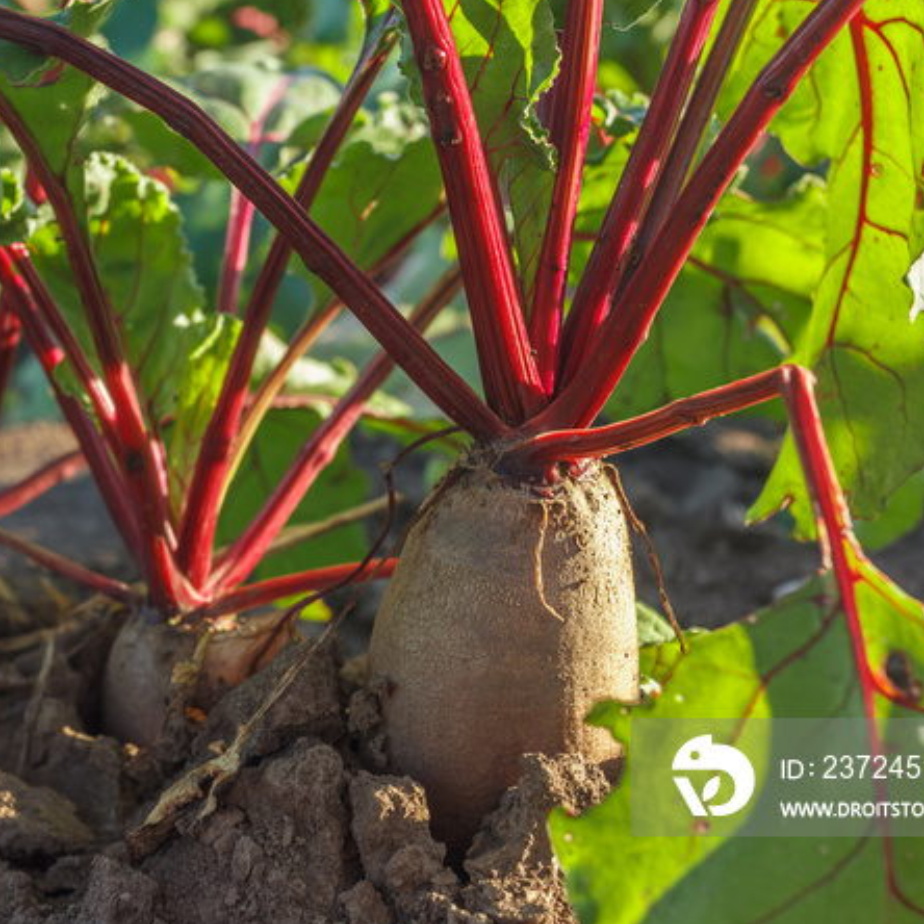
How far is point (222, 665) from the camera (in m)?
0.842
